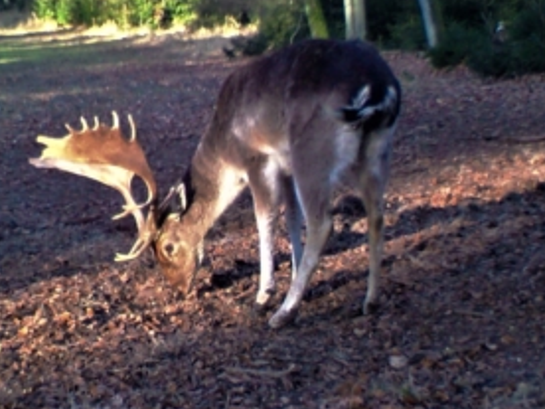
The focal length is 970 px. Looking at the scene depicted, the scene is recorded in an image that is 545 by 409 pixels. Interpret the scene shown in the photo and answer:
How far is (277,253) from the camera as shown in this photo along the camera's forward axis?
8.45 m

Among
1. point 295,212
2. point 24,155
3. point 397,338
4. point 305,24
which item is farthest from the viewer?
point 305,24

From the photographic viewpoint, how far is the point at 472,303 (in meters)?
6.48

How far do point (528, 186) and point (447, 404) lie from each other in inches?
212

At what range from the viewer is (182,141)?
48.7 ft

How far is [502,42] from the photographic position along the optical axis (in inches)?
794

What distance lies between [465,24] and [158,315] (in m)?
21.1

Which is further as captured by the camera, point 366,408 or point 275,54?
point 275,54

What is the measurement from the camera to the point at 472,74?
20538mm

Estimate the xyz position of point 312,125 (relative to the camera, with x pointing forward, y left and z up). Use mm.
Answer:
(6346, -264, 518)

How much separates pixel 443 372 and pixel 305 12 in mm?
25356

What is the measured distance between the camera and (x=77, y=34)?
164 ft

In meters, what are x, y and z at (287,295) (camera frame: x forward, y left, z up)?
(6.68, -0.10, -0.62)

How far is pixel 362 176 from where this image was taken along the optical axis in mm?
6498

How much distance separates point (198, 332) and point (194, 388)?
40.7 inches

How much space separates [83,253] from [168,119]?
885 centimetres

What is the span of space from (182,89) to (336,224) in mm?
13808

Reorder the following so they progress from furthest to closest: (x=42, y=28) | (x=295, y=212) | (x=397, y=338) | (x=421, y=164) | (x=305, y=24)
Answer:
1. (x=42, y=28)
2. (x=305, y=24)
3. (x=421, y=164)
4. (x=295, y=212)
5. (x=397, y=338)

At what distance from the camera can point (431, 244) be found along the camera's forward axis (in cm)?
800

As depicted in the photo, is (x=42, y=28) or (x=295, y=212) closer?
(x=295, y=212)

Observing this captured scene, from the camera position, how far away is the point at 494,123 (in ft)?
46.9

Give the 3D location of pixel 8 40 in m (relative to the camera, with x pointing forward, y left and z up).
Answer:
(47.51, 13.16, 8.18)

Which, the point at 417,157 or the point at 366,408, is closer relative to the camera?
the point at 366,408
